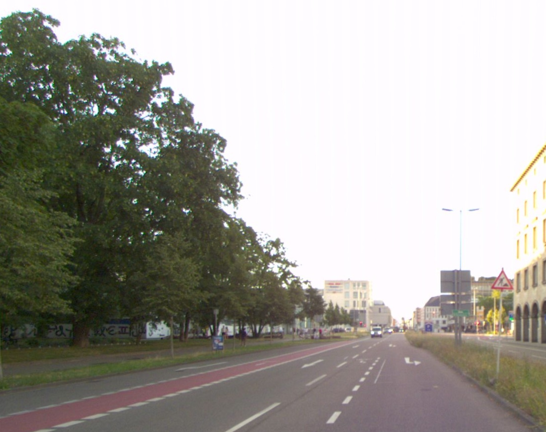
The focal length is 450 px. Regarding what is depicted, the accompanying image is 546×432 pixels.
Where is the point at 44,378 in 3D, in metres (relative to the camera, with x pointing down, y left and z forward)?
(6.07, 8.12, 18.50)

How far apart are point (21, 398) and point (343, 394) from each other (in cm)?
897

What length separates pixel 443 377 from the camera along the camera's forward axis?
13064 mm

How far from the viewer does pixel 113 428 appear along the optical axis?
28.1 ft

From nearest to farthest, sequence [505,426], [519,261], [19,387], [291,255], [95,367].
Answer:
1. [505,426]
2. [19,387]
3. [95,367]
4. [519,261]
5. [291,255]

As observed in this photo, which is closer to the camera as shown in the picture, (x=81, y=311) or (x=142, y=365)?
(x=142, y=365)

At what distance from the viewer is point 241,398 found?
37.0 ft

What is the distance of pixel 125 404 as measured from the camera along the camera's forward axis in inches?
453

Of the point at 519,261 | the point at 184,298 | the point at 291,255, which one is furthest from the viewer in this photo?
the point at 291,255

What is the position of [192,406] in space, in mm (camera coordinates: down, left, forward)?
(4343, 1833, 10586)

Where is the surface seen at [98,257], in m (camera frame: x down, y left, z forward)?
(2.46, 8.58, 26.97)

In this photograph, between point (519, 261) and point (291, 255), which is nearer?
point (519, 261)

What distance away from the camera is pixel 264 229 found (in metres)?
66.6

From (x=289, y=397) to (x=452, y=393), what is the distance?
13.3 feet

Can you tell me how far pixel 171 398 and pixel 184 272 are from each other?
1524 cm

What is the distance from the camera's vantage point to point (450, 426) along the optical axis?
646 centimetres

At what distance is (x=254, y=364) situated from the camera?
73.4 ft

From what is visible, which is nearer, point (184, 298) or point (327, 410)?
point (327, 410)

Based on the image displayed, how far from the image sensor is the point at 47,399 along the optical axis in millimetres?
13288

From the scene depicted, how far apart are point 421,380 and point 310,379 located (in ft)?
12.7

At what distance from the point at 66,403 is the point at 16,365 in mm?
11521

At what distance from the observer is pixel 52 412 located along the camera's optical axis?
11.0 meters

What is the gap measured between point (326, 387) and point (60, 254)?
936 centimetres
